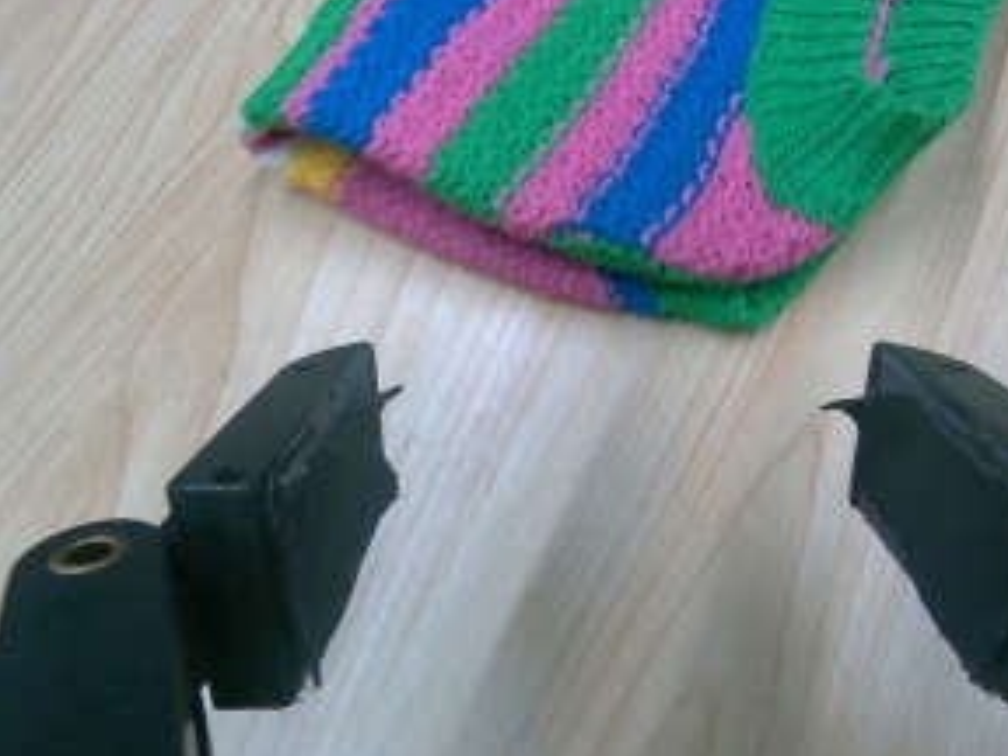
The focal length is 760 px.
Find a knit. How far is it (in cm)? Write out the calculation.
Pixel: (631, 145)
Endpoints: (267, 157), (911, 157)
Size in pixels = 911 - 267 = 644 px
Physical size: about 13.2 cm
Depth = focal length * physical size / size in pixels = 760 * 13.2 / 644 = 15.6 cm
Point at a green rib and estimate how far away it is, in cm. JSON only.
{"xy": [488, 155], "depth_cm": 15.1}
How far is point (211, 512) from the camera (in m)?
0.069
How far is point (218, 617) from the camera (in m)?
0.073
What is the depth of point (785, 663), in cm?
12.1
